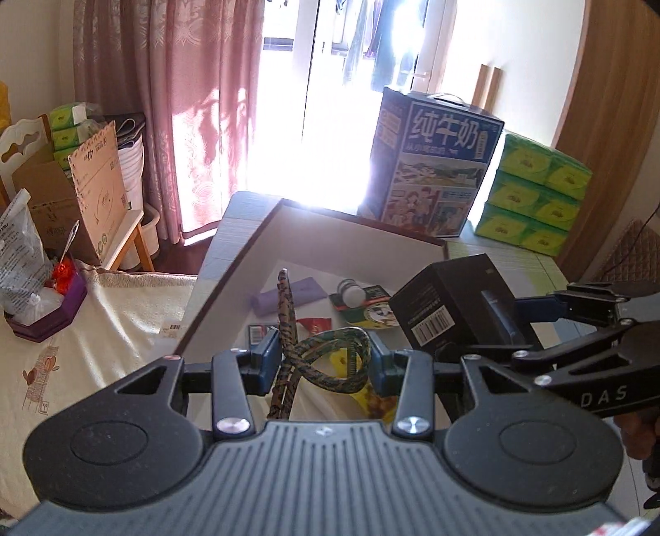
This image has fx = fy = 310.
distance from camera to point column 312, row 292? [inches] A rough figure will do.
17
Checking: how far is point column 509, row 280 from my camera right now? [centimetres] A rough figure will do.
54
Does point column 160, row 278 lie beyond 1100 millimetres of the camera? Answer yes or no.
no
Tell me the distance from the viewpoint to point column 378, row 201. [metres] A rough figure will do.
0.53
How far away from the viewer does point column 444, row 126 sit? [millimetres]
438
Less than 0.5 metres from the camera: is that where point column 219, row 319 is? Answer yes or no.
yes
